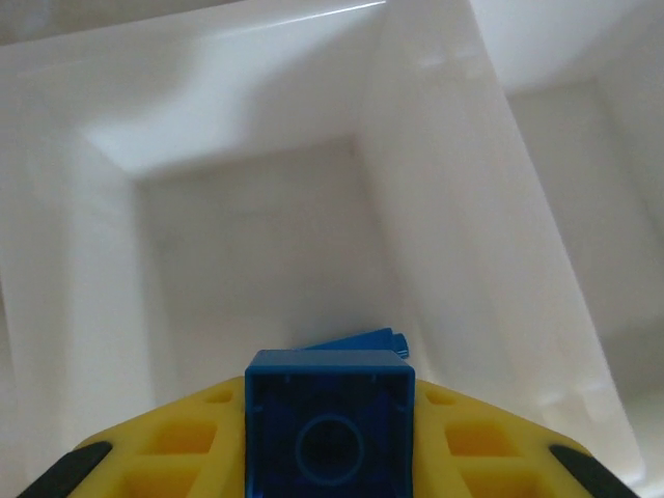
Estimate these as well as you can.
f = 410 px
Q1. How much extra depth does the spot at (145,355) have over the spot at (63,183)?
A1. approx. 3.6 cm

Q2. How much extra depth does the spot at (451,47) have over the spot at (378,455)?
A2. approx. 3.5 cm

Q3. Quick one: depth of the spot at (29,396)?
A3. approx. 9.0 cm

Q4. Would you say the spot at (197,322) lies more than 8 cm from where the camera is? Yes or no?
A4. yes

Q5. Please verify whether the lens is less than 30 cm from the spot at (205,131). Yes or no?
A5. yes

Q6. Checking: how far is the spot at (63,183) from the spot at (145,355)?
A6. approx. 6.8 cm

